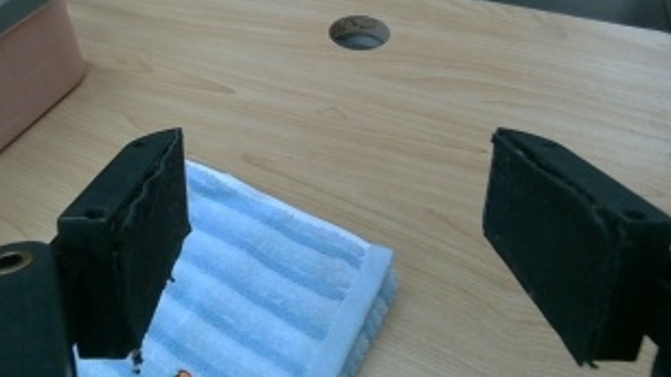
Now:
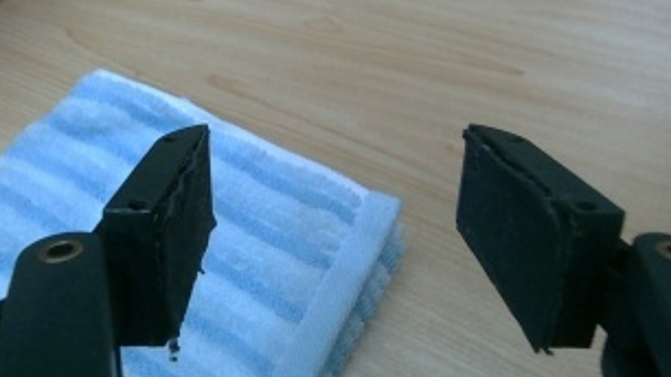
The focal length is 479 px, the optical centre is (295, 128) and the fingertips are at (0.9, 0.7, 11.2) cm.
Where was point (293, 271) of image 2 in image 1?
[317, 303]
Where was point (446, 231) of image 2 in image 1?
[430, 275]
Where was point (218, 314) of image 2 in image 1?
[263, 335]
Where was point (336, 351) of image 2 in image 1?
[349, 360]
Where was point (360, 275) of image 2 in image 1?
[366, 304]
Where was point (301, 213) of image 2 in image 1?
[321, 261]
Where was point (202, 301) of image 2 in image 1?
[251, 327]
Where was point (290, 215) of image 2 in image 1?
[313, 263]
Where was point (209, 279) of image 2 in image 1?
[255, 311]
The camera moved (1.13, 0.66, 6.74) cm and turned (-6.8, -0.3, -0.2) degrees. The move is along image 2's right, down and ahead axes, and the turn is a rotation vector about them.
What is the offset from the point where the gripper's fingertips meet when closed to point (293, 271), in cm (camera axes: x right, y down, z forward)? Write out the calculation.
Same point in image 1: (317, 303)
Lens distortion: small
With the camera's turn undone = (317, 303) rotated by (6.8, 0.3, 0.2) degrees = (318, 241)
Parallax in y = 241 − 271 = -30 px
Pixels from centre = 241 − 128 = 113 px
Depth = (focal length × move down − pixels from centre × move ahead) / parallax = (479 × 0.66 − 113 × 6.74) / (-30) = (316.14 − 761.62) / (-30) = -445.48 / (-30) = 14.8 cm
Right of the camera = (x − centre x) × depth / focal length = (293 − 295) × 14.8 / 479 = -0.1 cm
Down from the camera = (y − centre y) × depth / focal length = (271 − 128) × 14.8 / 479 = 4.4 cm
Offset = (right, down, depth) − fingertips = (-0.1, 4.4, 14.8) − (0.9, 0.7, 11.2) = (-1.0, 3.7, 3.6) cm
Would closing now pinch that exact spot? no
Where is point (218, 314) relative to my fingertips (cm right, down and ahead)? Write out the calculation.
Same point in image 1: (263, 335)
Lens distortion: small
With the camera's turn undone = (263, 335) rotated by (6.8, 0.3, 0.2) degrees = (266, 270)
Parallax in x = 266 − 218 = 48 px
Pixels from centre = 266 − 295 = -29 px
Depth = (focal length × move right − pixels from centre × move ahead) / parallax = (479 × 1.13 − (-29) × 6.74) / 48 = (541.27 − (-195.46)) / 48 = 736.73 / 48 = 15.3 cm
Right of the camera = (x − centre x) × depth / focal length = (218 − 295) × 15.3 / 479 = -2.5 cm
Down from the camera = (y − centre y) × depth / focal length = (314 − 128) × 15.3 / 479 = 5.9 cm
Offset = (right, down, depth) − fingertips = (-2.5, 5.9, 15.3) − (0.9, 0.7, 11.2) = (-3.4, 5.2, 4.1) cm
Would closing now pinch that exact spot? no
